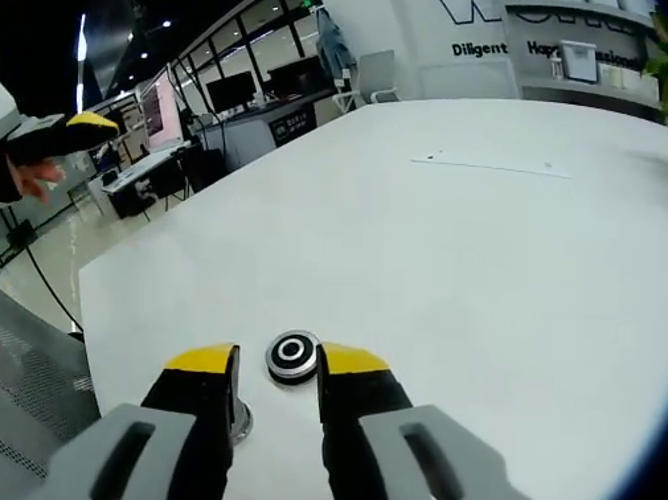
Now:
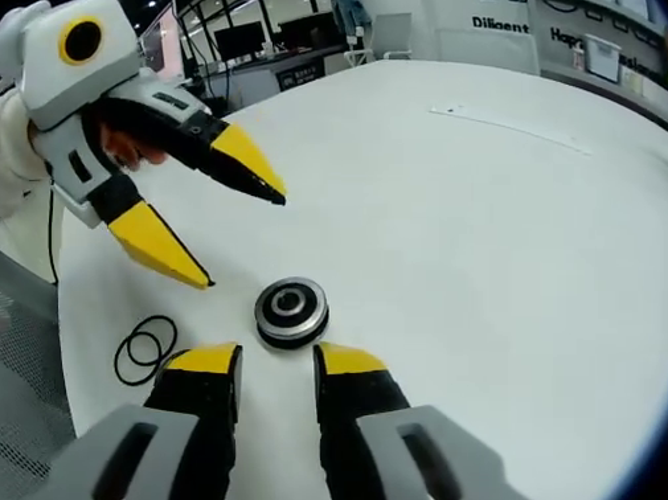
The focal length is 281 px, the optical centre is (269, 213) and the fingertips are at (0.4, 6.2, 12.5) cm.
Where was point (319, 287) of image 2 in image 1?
[315, 337]
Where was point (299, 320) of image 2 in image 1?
[300, 362]
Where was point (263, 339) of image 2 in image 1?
[272, 377]
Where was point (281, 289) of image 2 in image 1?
[285, 339]
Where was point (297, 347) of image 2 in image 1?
[300, 383]
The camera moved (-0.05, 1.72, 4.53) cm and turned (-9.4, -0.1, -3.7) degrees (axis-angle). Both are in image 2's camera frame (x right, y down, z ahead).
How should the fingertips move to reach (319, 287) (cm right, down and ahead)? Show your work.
Same point in image 1: (315, 337)
Lens distortion: too large to triangulate
Depth by eye ≈ 15.4 cm
Right of the camera ≈ 2.8 cm
Down from the camera ≈ 4.2 cm
From the fingertips = (right, down, depth) − fingertips = (2.8, 4.2, 15.4) − (0.4, 6.2, 12.5) = (2.4, -2.0, 2.9) cm
Is that point where the fingertips would close? no
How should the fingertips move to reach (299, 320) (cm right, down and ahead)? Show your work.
Same point in image 1: (300, 362)
Lens distortion: too large to triangulate
Depth by eye ≈ 14.0 cm
Right of the camera ≈ 1.6 cm
Down from the camera ≈ 5.7 cm
From the fingertips = (right, down, depth) − fingertips = (1.6, 5.7, 14.0) − (0.4, 6.2, 12.5) = (1.2, -0.5, 1.5) cm
Is that point where the fingertips would close? maybe
